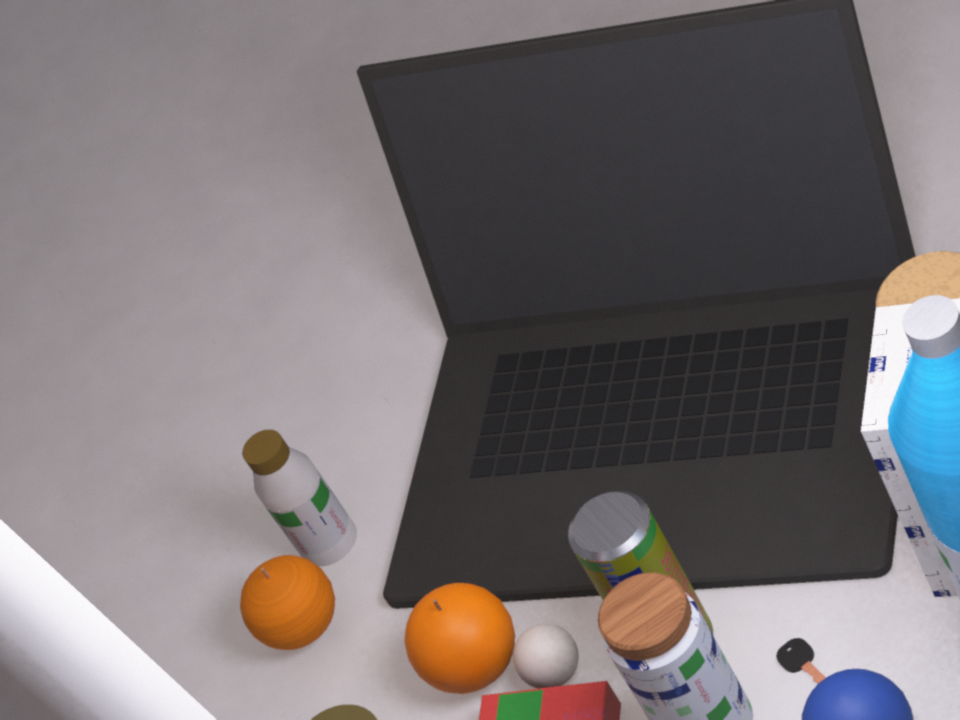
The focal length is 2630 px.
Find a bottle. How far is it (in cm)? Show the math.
Location: (299, 499)
Endpoints: (271, 515), (322, 478)
Apparent size = √((322 − 271)² + (515 − 478)²) = 63 px
Physical size ≈ 4.4 cm
Depth = focal length × physical size ÷ apparent size = 2630 × 4.4 ÷ 63 = 183.7 cm
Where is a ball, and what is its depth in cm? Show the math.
Location: (545, 656)
Endpoints: (513, 659), (577, 651)
Apparent size = √((577 − 513)² + (659 − 651)²) = 64 px
Physical size ≈ 4.2 cm
Depth = focal length × physical size ÷ apparent size = 2630 × 4.2 ÷ 64 = 172.6 cm
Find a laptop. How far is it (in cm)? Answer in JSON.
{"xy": [648, 296], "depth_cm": 187.6}
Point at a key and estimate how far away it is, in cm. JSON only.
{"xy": [798, 658], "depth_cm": 165.2}
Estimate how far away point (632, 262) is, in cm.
186.5
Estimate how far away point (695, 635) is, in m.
1.55
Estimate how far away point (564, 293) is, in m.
1.90
